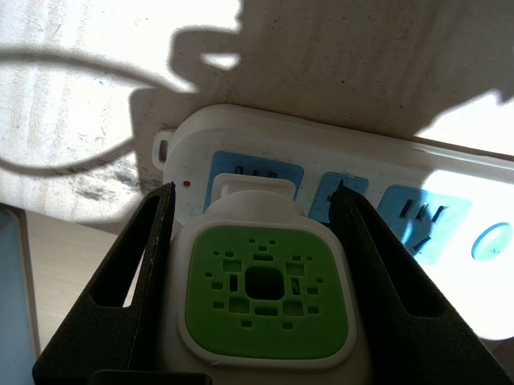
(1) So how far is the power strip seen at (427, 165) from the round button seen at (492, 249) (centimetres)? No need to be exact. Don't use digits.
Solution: Five centimetres
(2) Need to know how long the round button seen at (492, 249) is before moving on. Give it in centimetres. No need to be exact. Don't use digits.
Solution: Two centimetres
